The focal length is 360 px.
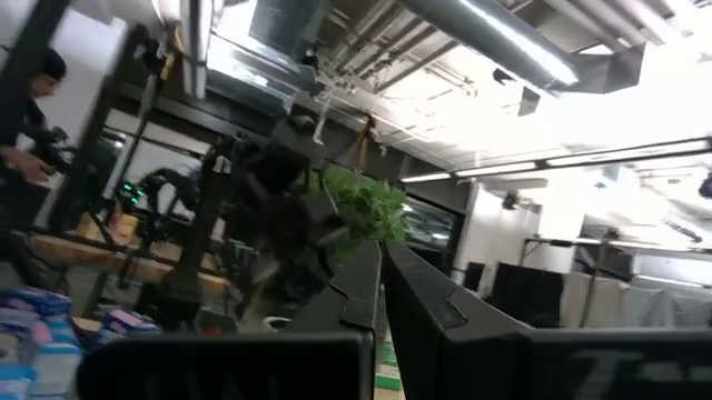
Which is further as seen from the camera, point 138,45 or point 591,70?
point 138,45

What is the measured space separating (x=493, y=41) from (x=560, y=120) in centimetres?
136.5

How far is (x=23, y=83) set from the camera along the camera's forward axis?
0.64m

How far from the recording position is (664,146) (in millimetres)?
2922

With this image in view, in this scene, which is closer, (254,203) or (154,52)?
(254,203)

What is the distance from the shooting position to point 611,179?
150.95 inches

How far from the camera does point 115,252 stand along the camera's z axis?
5.741 ft

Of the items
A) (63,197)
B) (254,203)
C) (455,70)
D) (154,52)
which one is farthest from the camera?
(455,70)

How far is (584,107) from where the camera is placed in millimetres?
2780

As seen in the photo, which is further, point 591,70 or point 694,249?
point 694,249

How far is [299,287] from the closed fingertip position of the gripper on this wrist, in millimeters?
369

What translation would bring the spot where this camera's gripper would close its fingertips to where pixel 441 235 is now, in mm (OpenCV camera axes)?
(1166, 467, 4775)

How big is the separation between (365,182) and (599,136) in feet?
10.75

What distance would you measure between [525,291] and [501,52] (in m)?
2.69

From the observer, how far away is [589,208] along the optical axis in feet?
14.29

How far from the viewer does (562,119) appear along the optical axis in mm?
3115

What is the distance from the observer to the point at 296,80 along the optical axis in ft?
12.48

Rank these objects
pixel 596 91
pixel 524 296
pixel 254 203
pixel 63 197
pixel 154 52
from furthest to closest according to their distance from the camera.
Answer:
1. pixel 524 296
2. pixel 154 52
3. pixel 596 91
4. pixel 63 197
5. pixel 254 203

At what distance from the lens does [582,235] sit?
14.814 ft

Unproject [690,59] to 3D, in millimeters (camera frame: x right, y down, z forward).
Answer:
(2038, -843, 2175)

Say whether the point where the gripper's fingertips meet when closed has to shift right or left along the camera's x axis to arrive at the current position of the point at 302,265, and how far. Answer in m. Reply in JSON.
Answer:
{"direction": "left", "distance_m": 0.072}

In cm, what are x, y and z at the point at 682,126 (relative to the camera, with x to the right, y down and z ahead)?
(245.7, -54.3, 268.0)

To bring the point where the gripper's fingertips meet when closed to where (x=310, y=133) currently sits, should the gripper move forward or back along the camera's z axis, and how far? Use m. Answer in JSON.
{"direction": "forward", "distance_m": 0.346}

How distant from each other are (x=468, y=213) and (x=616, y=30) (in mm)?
3018

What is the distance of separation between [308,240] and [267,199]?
7.4cm

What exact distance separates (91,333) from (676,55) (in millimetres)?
3089

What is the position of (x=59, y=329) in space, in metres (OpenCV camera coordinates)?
(-0.337, 0.150, 0.411)
